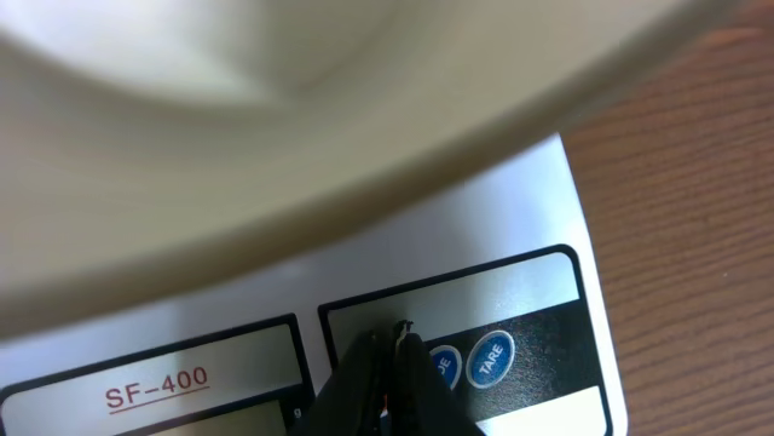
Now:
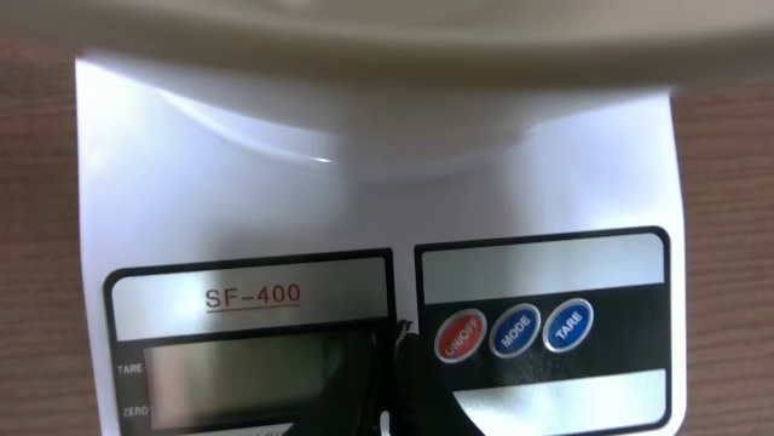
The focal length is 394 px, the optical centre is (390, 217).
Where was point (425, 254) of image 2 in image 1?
[330, 313]
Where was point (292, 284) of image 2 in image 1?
[196, 367]
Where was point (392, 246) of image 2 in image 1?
[294, 311]
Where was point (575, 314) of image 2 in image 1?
[495, 347]
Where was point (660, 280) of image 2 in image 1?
[576, 296]
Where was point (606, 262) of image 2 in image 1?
[517, 288]
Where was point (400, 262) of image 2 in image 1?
[306, 325]
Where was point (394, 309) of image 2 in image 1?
[308, 374]
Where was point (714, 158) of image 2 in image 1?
[620, 160]
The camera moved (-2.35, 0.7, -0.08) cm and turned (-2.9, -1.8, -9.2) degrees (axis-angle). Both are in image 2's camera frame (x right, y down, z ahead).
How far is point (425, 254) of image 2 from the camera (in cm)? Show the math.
In image 1: (330, 313)
Lens distortion: small
With the camera's turn undone = (330, 313) rotated by (2.9, 1.8, 9.2) degrees = (330, 282)
Parallax in x = 330 - 425 = -95 px
Pixels from centre = 330 - 390 = -60 px
Depth = (focal length * move right - pixels from centre * move ahead) / parallax = (394 * (-2.35) - (-60) * (-0.08)) / (-95) = (-925.9 - 4.8) / (-95) = -930.7 / (-95) = 9.8 cm
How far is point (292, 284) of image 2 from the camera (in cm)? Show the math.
In image 1: (196, 367)
Lens distortion: small
With the camera's turn undone = (196, 367) rotated by (2.9, 1.8, 9.2) degrees = (195, 312)
Parallax in x = 195 - 292 = -97 px
Pixels from centre = 195 - 390 = -195 px
Depth = (focal length * move right - pixels from centre * move ahead) / parallax = (394 * (-2.35) - (-195) * (-0.08)) / (-97) = (-925.9 - 15.6) / (-97) = -941.5 / (-97) = 9.7 cm
